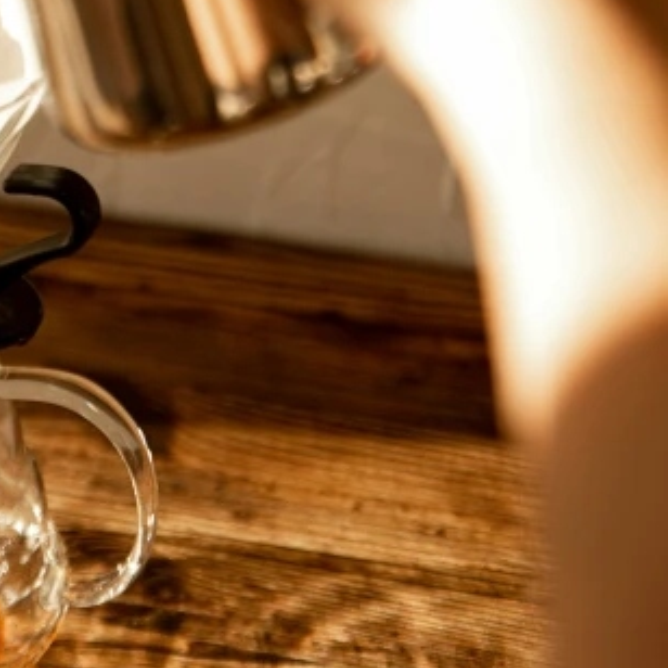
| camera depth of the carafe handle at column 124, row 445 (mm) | 790 |
